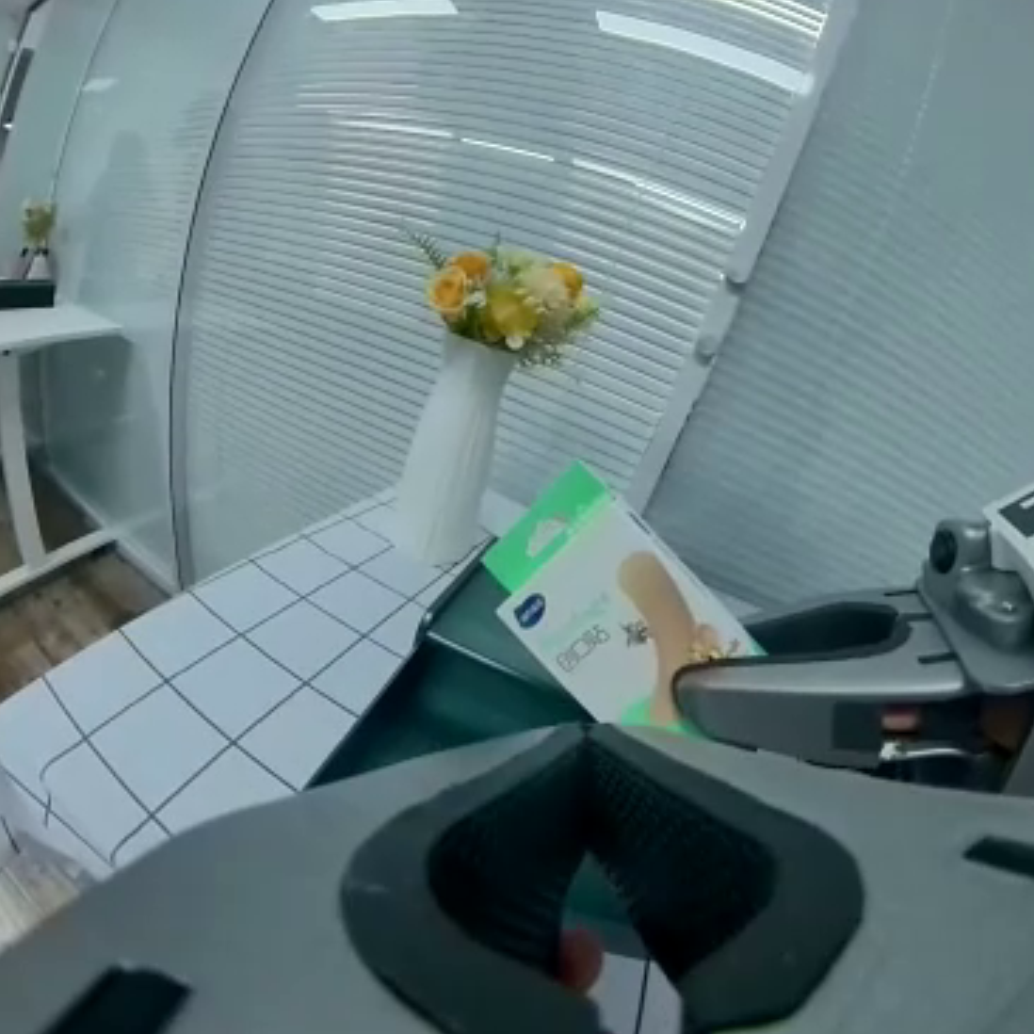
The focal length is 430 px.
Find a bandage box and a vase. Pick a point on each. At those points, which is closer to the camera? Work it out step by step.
Bandage box: pixel (605, 605), depth ≈ 16.7 cm
Vase: pixel (436, 524), depth ≈ 43.1 cm
Depths: 16.7 < 43.1
Closer to the camera: bandage box
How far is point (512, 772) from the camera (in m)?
0.081
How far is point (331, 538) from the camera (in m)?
0.417
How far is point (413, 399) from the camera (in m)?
0.690
